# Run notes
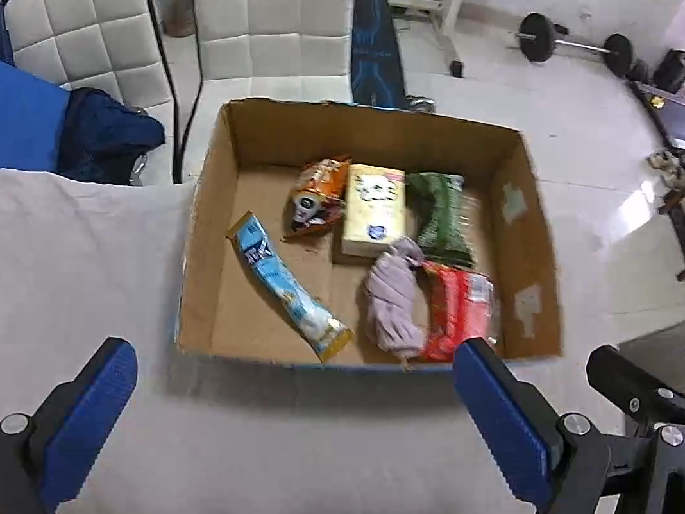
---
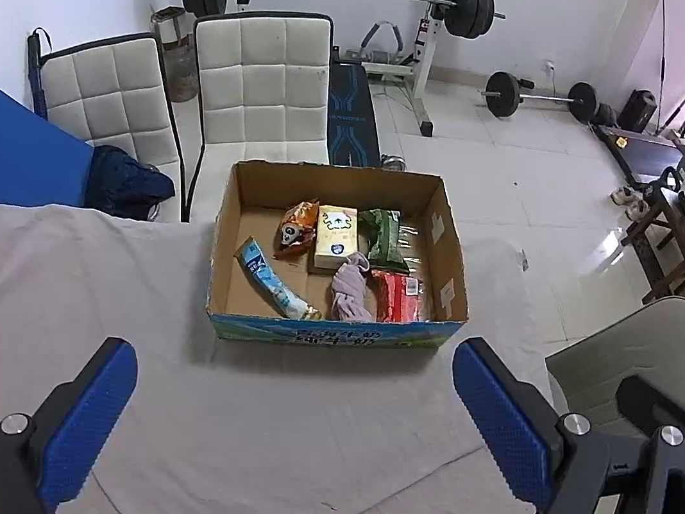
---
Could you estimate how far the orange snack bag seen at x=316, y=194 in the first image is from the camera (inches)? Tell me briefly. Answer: 15.5 in, roughly.
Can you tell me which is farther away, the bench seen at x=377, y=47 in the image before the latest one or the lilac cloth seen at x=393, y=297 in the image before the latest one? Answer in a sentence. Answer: The bench is the farther one.
